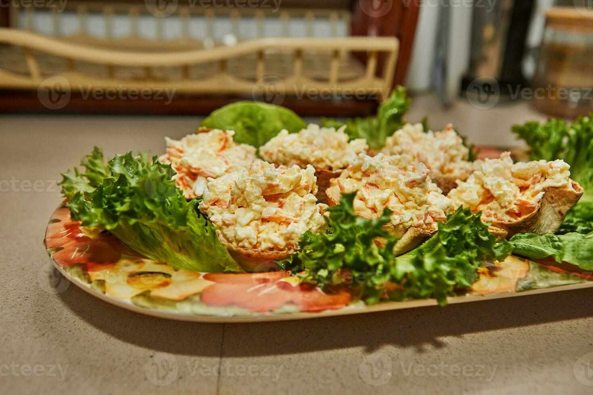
closer to viewer the curly green lettuce leaf seen at x=392, y=270 vs pixel x=516, y=225 = the curly green lettuce leaf seen at x=392, y=270
viewer distance to the salad-filled tartlet seen at x=519, y=195 = 12.7 inches
pixel x=216, y=148 vs pixel x=529, y=325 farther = pixel x=216, y=148
pixel x=3, y=267 distance from viewpoint = 12.9 inches
